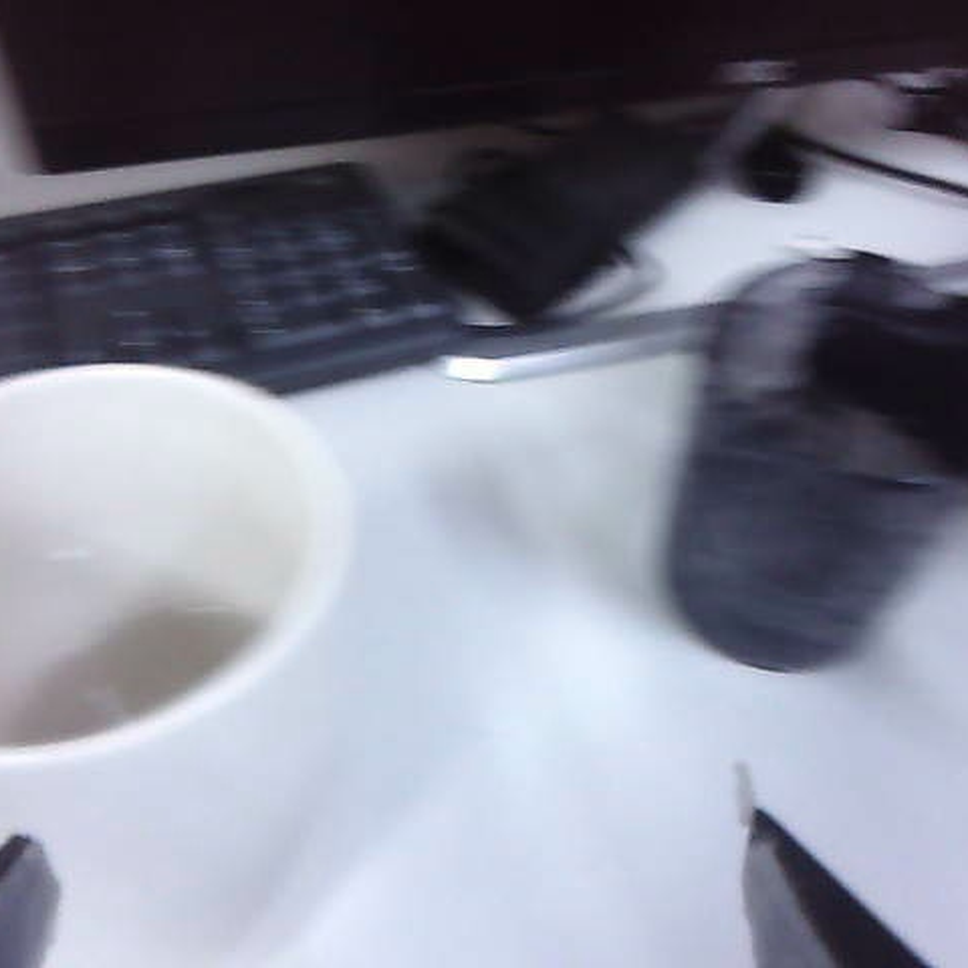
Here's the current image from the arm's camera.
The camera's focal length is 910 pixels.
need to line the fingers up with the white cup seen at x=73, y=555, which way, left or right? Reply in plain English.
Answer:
The lateral correction needed for the white cup seen at x=73, y=555 is to the left.
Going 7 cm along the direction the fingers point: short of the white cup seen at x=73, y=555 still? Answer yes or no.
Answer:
Yes
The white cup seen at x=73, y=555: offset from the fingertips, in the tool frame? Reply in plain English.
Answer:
In the end effector's own frame, reaching the white cup seen at x=73, y=555 takes a move of 7.9 cm to the left, 3.0 cm down and 10.1 cm forward.
